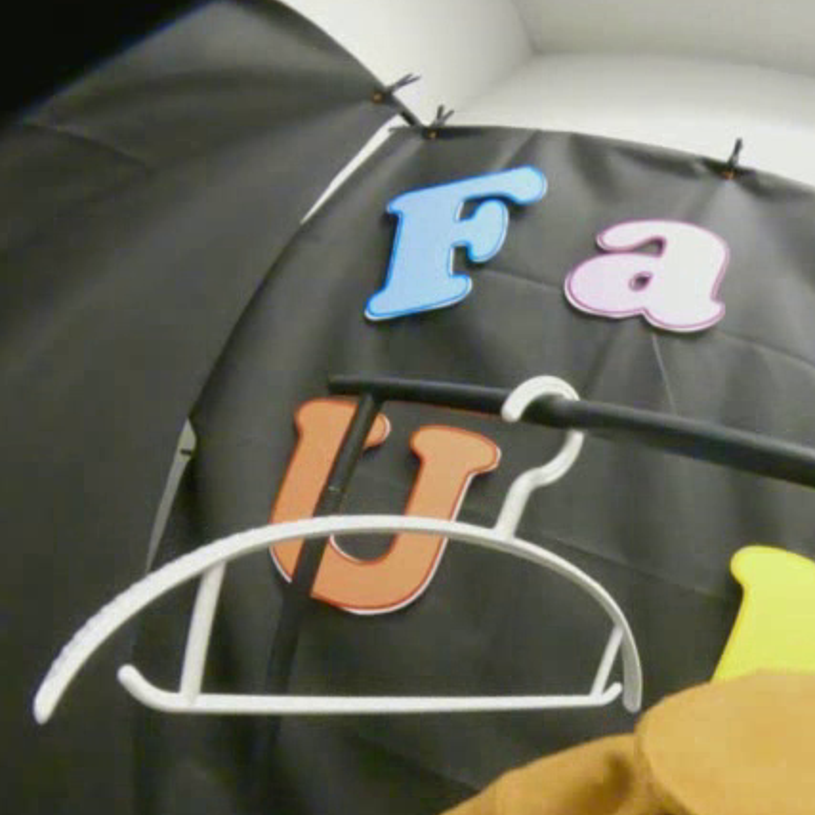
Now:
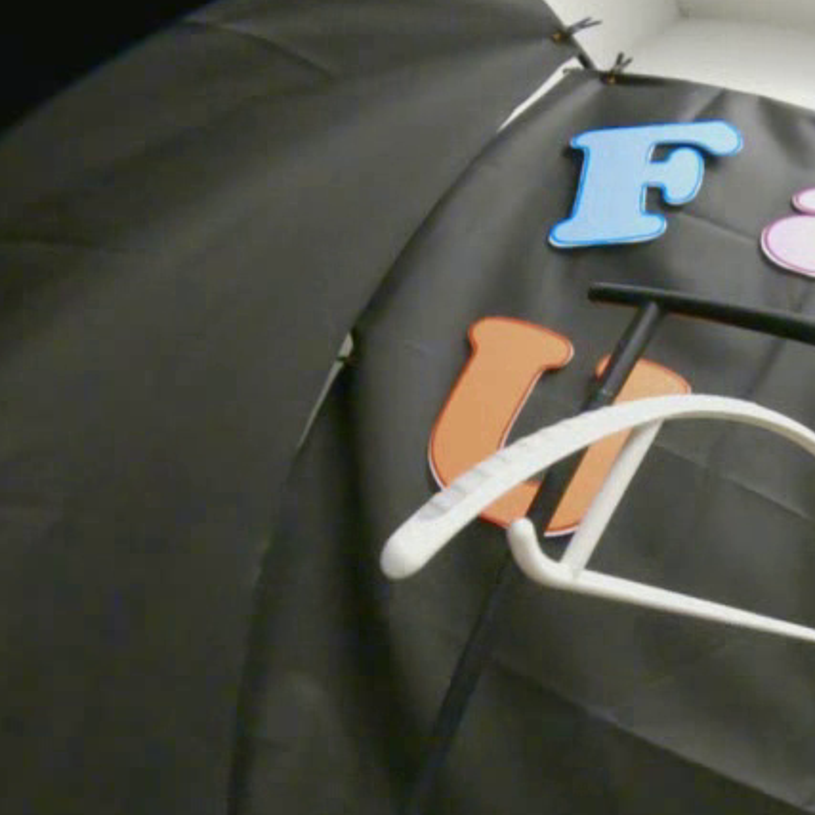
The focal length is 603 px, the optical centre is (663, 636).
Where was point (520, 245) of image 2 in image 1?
[340, 320]
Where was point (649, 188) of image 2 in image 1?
[456, 247]
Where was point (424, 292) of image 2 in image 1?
[252, 380]
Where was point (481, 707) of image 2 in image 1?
[347, 779]
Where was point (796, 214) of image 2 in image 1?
[600, 254]
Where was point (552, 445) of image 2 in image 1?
[128, 611]
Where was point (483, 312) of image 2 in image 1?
[308, 394]
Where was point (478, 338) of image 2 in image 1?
[303, 422]
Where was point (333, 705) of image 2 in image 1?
[222, 787]
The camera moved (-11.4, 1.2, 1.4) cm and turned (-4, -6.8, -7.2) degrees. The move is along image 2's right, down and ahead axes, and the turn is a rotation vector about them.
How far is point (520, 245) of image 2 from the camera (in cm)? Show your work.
Same point in image 1: (340, 320)
Lens distortion: too large to triangulate
Estimated depth ≈ 65.1 cm
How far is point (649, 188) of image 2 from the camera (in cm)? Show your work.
Same point in image 1: (456, 247)
Lens distortion: too large to triangulate
Estimated depth ≈ 63.7 cm
